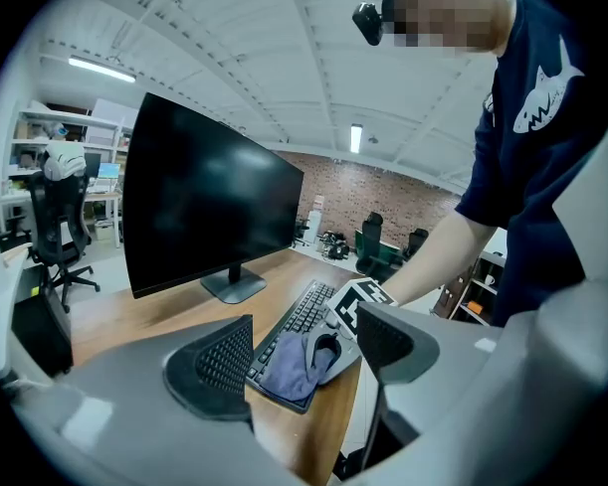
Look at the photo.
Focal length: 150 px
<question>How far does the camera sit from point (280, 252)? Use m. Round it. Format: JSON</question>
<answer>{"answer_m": 0.88}</answer>
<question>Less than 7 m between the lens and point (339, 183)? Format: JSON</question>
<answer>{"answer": true}</answer>
